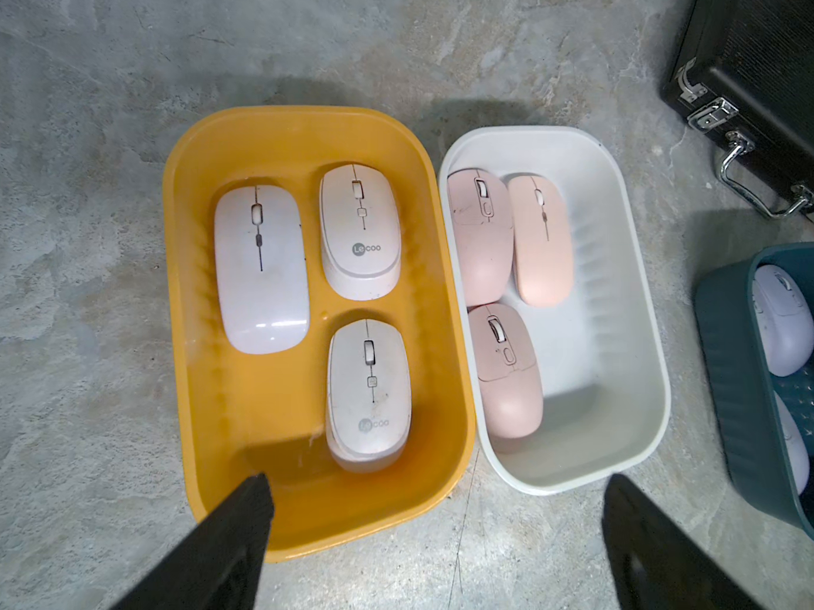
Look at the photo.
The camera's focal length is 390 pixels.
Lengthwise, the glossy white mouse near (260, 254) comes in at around 4.4 in.
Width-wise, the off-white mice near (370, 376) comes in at 2.3 in.
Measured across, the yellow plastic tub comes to 6.6 in.
